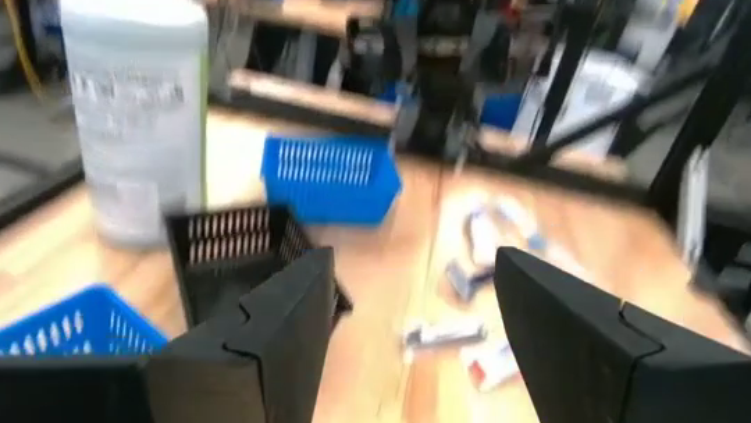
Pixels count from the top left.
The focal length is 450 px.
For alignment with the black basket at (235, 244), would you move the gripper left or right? Left
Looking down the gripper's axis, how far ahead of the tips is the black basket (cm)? 28.3 cm
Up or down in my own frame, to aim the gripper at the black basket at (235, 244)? Down
